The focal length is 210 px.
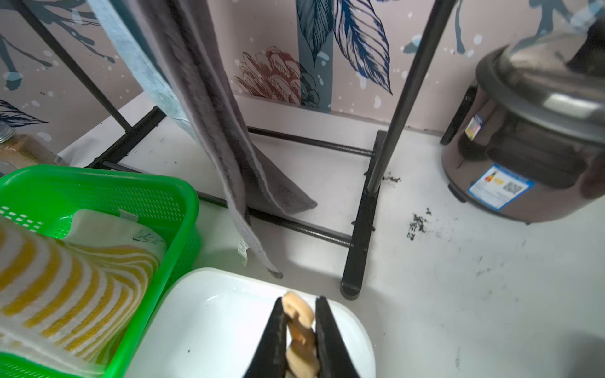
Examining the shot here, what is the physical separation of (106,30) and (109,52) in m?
0.658

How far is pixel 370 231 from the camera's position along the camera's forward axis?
32.6cm

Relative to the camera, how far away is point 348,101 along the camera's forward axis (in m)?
0.537

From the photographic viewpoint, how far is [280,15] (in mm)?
464

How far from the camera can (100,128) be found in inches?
22.82

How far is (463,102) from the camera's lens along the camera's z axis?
0.312m

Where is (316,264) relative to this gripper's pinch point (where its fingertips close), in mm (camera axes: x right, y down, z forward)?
(24, 60, 229)

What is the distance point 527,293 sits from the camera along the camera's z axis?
0.280m

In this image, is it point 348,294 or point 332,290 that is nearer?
point 348,294

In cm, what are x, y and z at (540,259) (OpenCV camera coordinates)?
(34.2, 9.7, 30.2)

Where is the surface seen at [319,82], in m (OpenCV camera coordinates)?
(0.047, -0.245, 0.532)

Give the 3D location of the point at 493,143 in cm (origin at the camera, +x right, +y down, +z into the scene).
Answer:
(23.5, -4.9, 25.8)

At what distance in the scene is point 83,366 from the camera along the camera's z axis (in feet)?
0.558

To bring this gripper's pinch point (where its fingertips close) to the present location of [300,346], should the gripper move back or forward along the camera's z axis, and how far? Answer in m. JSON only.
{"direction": "back", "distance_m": 0.020}

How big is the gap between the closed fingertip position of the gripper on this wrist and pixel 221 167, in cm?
10.8

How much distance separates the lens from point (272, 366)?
6.0cm

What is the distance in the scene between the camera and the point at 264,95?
630 mm

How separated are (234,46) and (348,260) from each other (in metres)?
0.569

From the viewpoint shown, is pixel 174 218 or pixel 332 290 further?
pixel 174 218

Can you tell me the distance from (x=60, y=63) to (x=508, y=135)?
3.112 feet

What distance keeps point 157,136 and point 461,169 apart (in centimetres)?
65.4

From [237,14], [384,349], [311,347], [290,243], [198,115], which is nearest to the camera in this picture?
[311,347]

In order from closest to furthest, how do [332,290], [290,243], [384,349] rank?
[384,349] → [332,290] → [290,243]

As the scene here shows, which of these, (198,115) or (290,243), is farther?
(290,243)

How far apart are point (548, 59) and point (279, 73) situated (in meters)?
0.491

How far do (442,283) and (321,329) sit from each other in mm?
304

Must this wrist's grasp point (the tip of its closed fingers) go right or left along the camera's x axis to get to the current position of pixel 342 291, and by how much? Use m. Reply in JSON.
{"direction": "right", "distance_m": 0.056}
